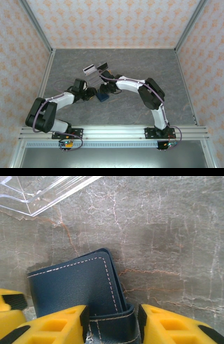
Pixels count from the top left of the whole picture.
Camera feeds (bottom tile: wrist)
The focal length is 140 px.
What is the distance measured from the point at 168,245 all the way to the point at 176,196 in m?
0.03

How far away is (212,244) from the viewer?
0.265 ft

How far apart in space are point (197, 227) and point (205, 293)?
0.04 meters

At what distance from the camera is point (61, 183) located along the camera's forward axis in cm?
10.7

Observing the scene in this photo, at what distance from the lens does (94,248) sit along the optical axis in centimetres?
10.7

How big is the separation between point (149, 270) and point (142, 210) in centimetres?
4.1

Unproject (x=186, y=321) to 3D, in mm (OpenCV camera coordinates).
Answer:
(36, 30, 66)

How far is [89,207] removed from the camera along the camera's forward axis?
4.06 inches

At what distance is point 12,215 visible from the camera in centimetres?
13.0

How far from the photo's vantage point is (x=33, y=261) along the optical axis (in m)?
0.13

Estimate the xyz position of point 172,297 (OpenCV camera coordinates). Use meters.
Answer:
(0.041, 0.027, 0.093)

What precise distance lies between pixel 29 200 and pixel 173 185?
0.12m

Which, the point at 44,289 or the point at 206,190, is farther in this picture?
the point at 44,289

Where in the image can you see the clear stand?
(35, 193)

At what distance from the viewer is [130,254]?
0.323 feet

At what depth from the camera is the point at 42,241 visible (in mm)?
123

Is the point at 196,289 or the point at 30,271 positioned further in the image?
the point at 30,271
